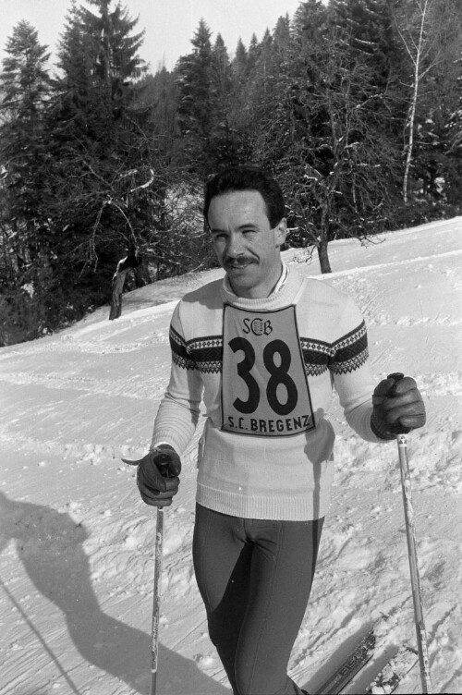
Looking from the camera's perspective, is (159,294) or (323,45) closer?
(323,45)

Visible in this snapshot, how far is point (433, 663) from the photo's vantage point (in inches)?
106

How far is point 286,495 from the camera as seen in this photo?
1.90 m

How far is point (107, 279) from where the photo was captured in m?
25.5

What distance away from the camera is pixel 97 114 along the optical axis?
78.8 ft

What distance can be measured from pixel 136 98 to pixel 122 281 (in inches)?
412

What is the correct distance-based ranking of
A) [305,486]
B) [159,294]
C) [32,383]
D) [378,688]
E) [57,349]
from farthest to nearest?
1. [159,294]
2. [57,349]
3. [32,383]
4. [378,688]
5. [305,486]

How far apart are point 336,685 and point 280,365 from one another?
1.60 meters

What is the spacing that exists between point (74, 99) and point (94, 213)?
596 centimetres

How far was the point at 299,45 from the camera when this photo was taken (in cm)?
1684

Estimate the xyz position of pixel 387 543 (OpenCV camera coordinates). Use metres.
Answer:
(0.98, 1.23, 3.76)

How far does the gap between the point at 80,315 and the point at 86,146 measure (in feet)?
22.5

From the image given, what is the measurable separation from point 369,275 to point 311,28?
42.3 ft

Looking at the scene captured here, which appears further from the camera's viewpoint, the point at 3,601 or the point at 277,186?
the point at 3,601

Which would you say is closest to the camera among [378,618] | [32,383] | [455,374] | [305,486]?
[305,486]

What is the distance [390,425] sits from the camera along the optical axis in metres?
1.74

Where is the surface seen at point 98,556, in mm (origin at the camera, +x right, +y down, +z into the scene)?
(-956, 1510, 4344)

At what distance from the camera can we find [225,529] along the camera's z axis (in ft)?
6.42

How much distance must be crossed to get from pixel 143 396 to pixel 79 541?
153 inches

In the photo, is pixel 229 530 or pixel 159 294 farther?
pixel 159 294

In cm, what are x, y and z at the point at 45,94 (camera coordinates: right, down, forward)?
(-788, -1075, 2561)

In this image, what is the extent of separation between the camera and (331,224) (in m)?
18.4

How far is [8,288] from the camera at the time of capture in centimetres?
2689
